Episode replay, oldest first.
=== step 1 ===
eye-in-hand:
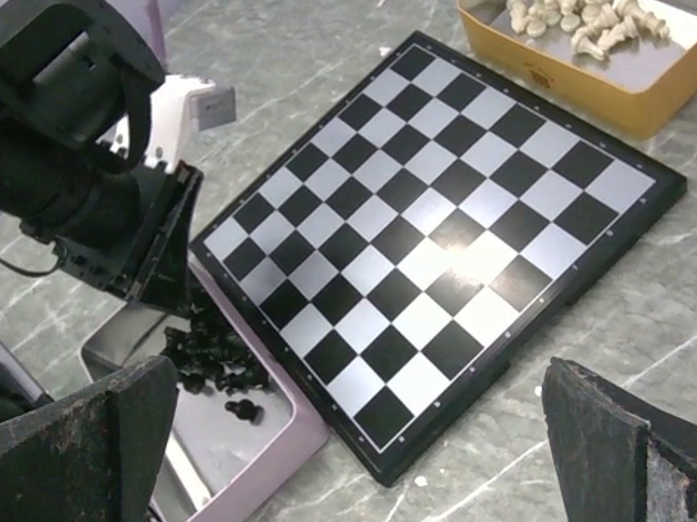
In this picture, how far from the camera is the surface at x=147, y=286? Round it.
45 centimetres
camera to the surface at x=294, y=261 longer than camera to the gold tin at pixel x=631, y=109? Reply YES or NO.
YES
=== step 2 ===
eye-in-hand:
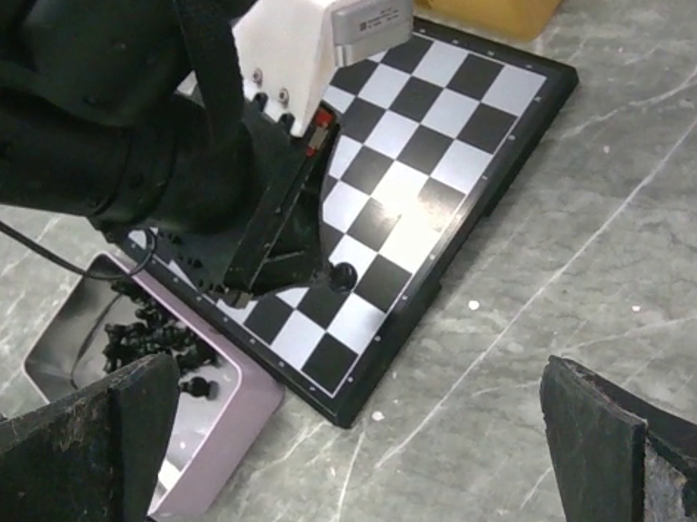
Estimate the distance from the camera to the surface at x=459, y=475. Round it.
37 centimetres
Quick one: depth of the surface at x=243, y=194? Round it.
27 centimetres
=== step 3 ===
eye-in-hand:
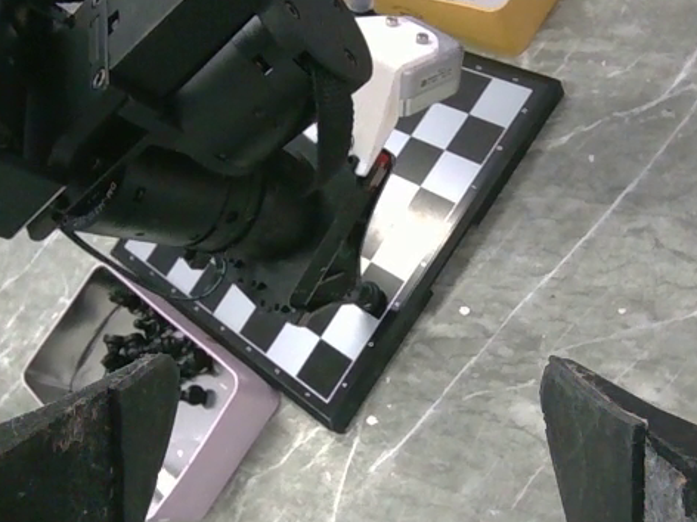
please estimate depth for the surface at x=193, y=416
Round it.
48 centimetres
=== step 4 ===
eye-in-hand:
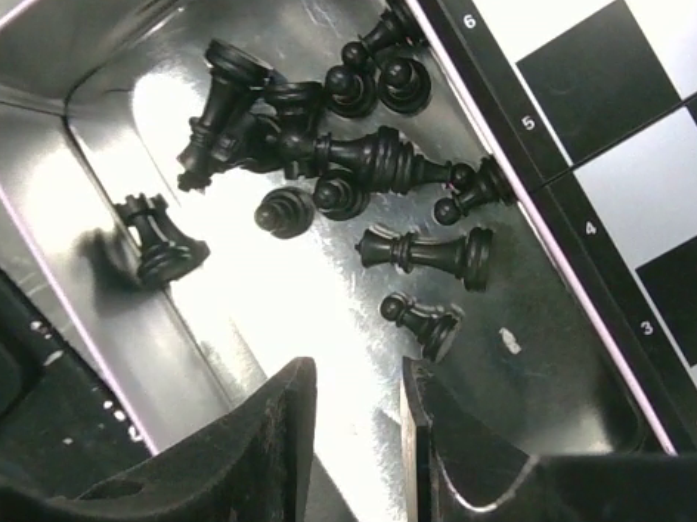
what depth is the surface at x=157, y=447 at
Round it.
17 centimetres
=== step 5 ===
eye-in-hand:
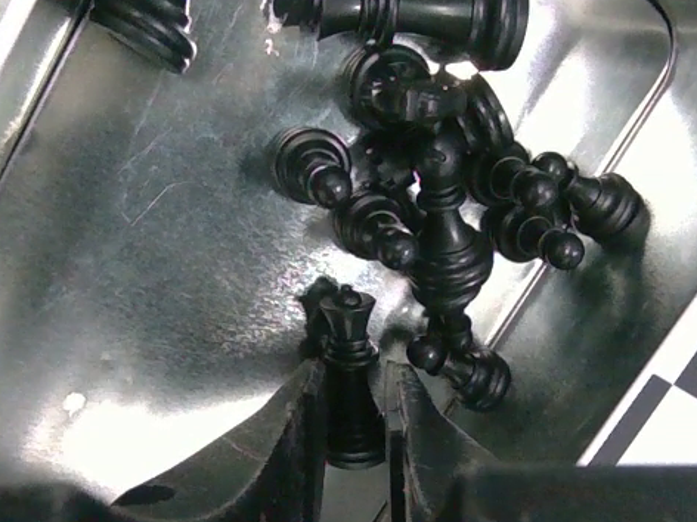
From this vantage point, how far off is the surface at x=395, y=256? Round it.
13 centimetres
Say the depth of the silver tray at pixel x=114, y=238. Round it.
13 centimetres
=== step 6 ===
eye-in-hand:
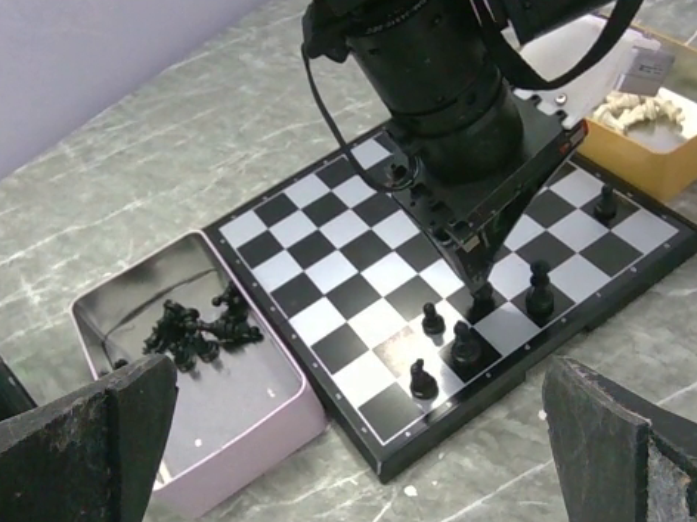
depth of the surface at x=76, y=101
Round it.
76 centimetres
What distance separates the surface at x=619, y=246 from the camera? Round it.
44 centimetres
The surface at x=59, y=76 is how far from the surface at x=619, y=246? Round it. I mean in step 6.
63 centimetres
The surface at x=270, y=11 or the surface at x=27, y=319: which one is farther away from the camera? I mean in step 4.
the surface at x=27, y=319
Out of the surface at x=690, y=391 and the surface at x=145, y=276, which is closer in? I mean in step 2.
the surface at x=690, y=391
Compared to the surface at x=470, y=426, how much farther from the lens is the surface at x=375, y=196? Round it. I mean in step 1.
10 centimetres
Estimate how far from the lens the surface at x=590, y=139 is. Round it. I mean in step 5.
15 centimetres
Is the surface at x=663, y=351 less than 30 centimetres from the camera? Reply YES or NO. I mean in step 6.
NO
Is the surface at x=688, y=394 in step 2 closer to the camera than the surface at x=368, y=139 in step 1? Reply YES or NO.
YES
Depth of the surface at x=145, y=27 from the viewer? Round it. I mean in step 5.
11 centimetres
